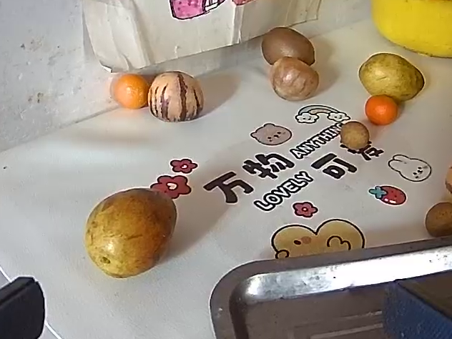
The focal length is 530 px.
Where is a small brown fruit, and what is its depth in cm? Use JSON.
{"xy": [293, 79], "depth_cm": 54.0}
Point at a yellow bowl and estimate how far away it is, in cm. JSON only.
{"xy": [440, 27], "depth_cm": 64.3}
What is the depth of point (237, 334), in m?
0.29
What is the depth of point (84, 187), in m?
0.41
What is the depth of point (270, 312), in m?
0.31
